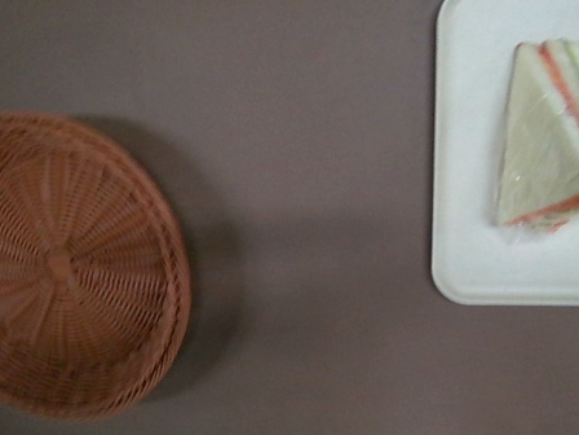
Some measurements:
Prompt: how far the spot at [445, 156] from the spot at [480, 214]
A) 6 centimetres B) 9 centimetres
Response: A

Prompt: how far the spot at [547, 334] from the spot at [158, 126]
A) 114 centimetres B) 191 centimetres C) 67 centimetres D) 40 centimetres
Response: D

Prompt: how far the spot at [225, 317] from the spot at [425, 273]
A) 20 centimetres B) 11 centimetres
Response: A

